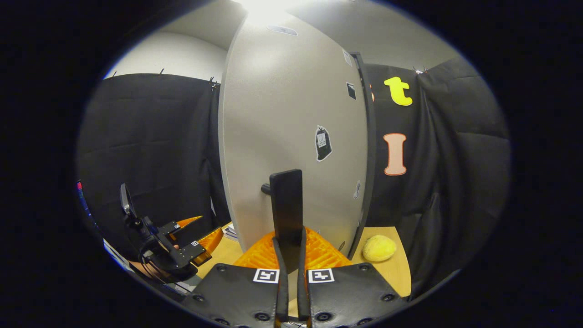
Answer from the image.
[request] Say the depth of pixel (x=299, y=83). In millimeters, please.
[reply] approximately 136 mm
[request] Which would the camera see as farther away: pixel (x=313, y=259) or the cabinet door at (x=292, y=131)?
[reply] the cabinet door at (x=292, y=131)
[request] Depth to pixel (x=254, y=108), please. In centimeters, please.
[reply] approximately 10.7 cm
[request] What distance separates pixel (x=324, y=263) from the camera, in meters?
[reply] approximately 0.076 m
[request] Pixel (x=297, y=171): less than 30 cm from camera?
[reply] yes
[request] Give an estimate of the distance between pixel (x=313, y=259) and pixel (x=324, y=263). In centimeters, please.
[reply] approximately 0.8 cm
